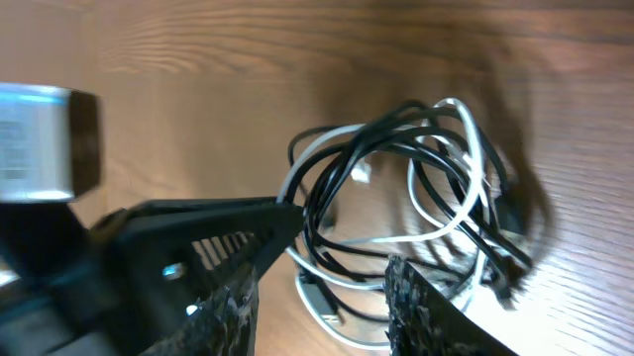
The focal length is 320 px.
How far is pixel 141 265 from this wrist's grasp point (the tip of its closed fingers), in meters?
0.067

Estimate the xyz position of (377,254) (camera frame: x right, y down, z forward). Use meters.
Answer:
(0.052, 0.064, 0.261)

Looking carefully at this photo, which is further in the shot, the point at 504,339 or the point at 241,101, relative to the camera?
the point at 241,101

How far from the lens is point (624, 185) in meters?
0.157

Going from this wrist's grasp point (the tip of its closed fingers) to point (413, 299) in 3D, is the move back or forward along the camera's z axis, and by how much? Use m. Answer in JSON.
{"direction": "back", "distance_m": 0.025}

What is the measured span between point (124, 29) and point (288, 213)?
0.634 meters

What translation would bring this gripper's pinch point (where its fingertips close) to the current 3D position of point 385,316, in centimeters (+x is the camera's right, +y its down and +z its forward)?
(6.0, 8.2, 17.2)

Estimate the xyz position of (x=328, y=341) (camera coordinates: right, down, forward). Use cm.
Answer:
(1.4, 16.5, 31.9)

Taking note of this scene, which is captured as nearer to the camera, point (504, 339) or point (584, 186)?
point (584, 186)

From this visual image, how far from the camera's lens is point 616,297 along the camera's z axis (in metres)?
0.164

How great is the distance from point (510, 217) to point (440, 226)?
1.79 inches

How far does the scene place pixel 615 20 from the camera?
0.499ft

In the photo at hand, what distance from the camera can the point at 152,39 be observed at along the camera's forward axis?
1.699 feet

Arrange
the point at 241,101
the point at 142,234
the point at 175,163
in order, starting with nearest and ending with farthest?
1. the point at 142,234
2. the point at 241,101
3. the point at 175,163

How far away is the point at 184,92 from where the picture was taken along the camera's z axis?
0.460 m

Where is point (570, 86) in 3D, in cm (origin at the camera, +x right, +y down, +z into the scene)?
(13.4, -4.7, 16.6)

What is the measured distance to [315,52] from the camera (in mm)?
282

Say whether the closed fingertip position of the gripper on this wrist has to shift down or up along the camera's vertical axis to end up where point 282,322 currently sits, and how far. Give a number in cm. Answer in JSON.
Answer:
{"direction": "down", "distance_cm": 13.4}

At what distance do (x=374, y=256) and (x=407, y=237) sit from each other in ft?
0.119

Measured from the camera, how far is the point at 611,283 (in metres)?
0.165

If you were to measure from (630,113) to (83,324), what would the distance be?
0.808 feet

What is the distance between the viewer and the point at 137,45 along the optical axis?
565 mm

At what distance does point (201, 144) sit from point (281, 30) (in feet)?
0.684

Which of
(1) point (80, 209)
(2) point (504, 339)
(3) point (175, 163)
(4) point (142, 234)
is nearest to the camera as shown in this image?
(4) point (142, 234)

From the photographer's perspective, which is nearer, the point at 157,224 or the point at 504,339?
the point at 157,224

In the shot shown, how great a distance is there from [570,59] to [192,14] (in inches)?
16.40

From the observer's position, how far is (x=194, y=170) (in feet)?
1.536
